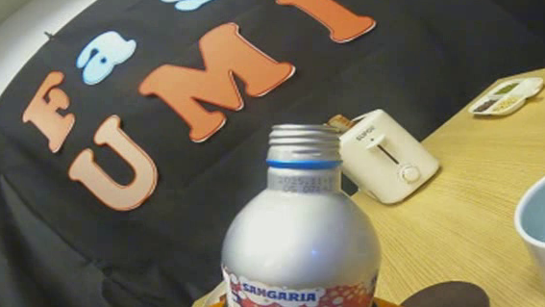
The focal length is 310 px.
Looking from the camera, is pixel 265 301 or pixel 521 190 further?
pixel 521 190

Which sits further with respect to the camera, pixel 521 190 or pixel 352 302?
pixel 521 190

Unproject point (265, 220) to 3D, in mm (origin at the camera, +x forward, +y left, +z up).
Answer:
(103, 2, -26)

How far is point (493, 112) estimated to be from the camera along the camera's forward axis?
0.39m

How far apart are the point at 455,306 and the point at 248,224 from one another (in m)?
0.18

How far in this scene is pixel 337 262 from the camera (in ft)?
0.31

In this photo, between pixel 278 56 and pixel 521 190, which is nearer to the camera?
pixel 521 190

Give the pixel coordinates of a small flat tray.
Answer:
(506, 95)

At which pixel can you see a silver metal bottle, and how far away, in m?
[302,258], 0.093 m

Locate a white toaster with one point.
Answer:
(388,158)

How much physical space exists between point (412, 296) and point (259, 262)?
0.619 feet

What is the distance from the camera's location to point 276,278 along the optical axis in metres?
0.09

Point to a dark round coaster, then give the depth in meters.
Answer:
(451, 305), 0.172 meters

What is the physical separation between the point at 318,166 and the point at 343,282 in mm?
46

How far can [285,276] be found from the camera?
0.303 feet

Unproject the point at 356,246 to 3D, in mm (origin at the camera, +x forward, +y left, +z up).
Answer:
(99, -28, -35)

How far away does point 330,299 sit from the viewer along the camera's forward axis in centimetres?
9.3

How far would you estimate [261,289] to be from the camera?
0.313 feet

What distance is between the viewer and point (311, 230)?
98 mm

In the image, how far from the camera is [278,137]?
0.363 ft

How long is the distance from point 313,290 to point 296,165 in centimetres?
4.8
